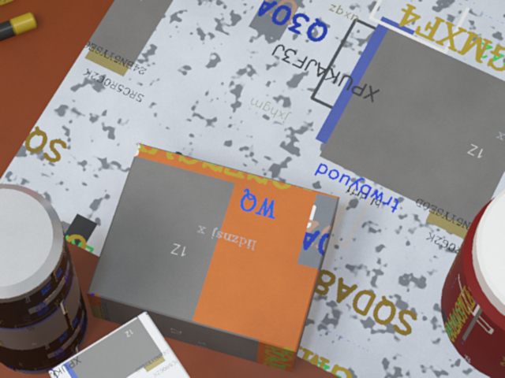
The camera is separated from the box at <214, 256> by 0.70 metres.
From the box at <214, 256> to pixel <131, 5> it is 0.18 metres.
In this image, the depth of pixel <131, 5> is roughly 0.80 metres.
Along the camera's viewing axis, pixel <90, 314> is 0.73 metres out.
